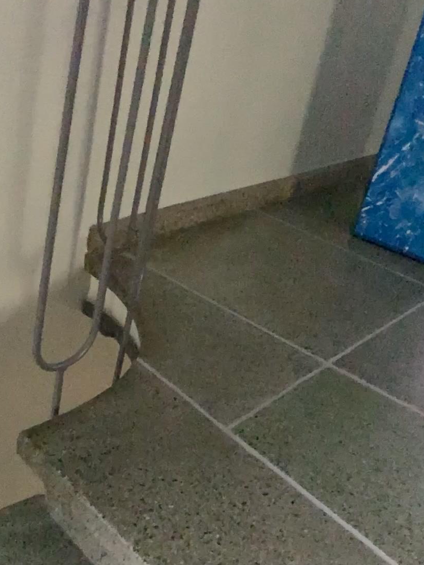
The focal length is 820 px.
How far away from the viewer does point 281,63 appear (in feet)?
8.38

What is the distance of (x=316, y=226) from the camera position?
2738 mm

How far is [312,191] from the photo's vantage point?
303cm

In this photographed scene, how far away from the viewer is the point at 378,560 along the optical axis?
1.34 m

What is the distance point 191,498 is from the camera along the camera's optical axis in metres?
1.38

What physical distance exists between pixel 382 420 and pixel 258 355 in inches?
12.4

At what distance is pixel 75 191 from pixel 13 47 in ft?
1.36

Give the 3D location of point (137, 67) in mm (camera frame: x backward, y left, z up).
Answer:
(-1401, 125, 359)

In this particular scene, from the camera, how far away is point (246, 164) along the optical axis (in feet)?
8.60

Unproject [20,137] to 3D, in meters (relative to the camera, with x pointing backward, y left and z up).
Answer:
(-1.84, 0.42, 0.32)

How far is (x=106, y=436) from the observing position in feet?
4.85

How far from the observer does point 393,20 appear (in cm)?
305

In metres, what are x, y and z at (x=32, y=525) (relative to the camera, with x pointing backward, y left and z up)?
(-1.46, 0.33, -0.44)

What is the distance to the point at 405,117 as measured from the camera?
252 cm

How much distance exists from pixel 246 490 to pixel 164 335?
1.74 feet
